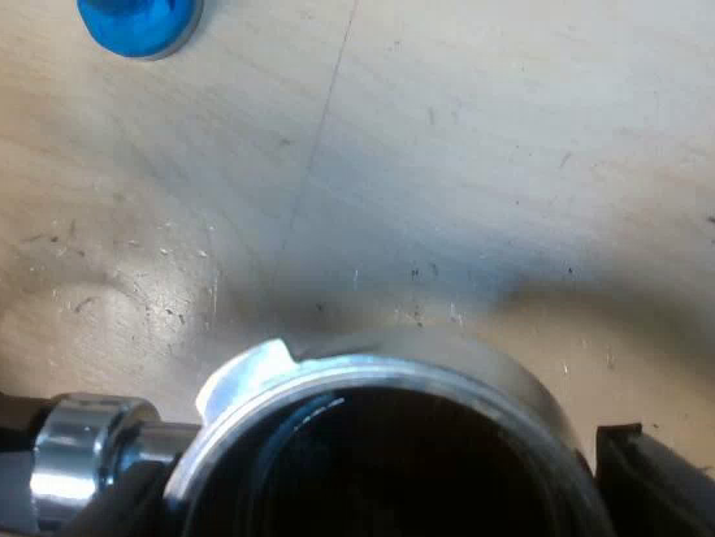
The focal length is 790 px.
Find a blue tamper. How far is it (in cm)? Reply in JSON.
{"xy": [139, 24], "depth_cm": 30.3}
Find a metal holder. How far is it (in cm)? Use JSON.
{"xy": [376, 377], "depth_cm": 9.7}
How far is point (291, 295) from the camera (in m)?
0.313
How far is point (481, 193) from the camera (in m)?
0.290
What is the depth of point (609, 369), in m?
0.282
